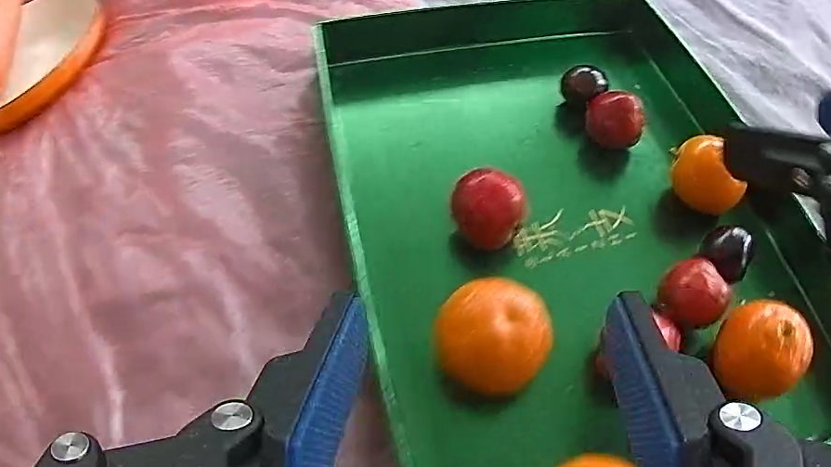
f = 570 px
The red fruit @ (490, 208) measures 3.3 cm across.
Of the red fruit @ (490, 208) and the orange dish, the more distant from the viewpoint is the orange dish.
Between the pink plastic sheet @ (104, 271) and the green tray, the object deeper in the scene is the green tray.
